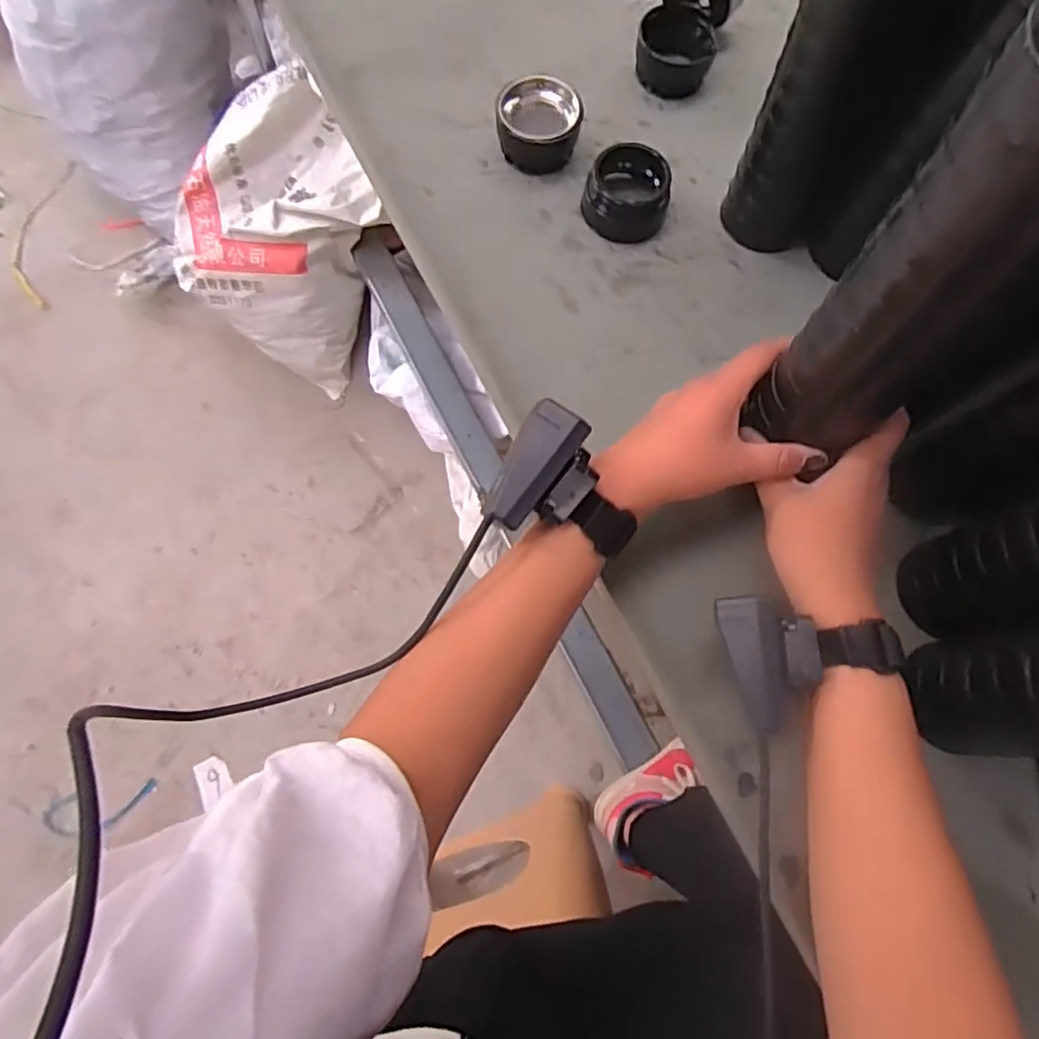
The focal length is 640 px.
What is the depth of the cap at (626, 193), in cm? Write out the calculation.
Endpoints: (625, 142), (625, 244)
Actual size ≈ 7.5 cm
Size in pixels = 244 - 142 = 102 px
Depth = focal length * actual size / size in pixels = 640 * 7.5 / 102 = 47.1 cm
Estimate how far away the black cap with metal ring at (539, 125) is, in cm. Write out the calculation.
Endpoints: (539, 75), (539, 175)
Actual size ≈ 7.6 cm
Size in pixels = 175 - 75 = 100 px
Depth = focal length * actual size / size in pixels = 640 * 7.6 / 100 = 48.6 cm
